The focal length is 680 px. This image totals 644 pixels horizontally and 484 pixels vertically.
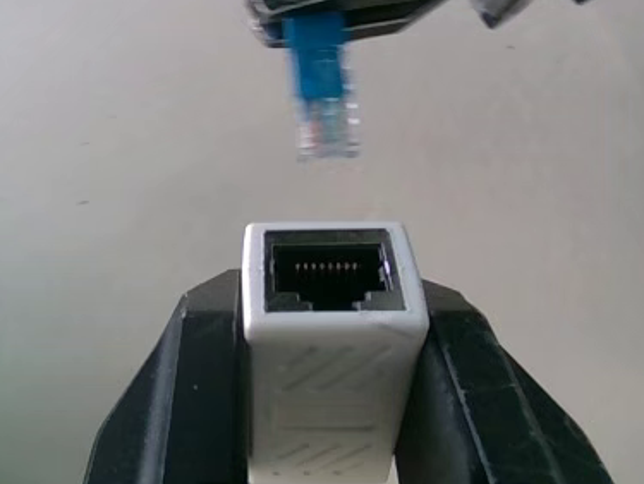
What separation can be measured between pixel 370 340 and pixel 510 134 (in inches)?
6.38

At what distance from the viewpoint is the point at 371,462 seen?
89mm

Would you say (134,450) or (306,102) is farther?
(306,102)

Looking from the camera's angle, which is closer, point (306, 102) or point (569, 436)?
point (569, 436)

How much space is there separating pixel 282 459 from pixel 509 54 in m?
0.207

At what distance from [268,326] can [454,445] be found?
2.3 centimetres

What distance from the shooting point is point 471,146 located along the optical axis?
0.713 ft

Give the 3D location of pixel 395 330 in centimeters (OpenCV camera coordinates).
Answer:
(0.8, 1.0, 7.6)

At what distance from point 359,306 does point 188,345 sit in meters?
0.021

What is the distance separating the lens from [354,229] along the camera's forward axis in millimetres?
85

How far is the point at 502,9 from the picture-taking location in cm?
15.7

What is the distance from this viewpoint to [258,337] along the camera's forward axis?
0.246ft

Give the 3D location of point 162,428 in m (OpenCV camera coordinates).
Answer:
(-0.015, 0.018, 0.063)

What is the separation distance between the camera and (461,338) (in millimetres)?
77

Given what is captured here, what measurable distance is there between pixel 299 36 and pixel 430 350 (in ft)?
0.210

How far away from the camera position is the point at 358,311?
7.7 cm

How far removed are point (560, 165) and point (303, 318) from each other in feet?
0.517

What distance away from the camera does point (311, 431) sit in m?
0.085

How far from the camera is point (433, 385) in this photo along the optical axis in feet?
0.243

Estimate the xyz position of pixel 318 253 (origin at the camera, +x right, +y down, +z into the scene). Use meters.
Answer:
(-0.001, 0.001, 0.085)
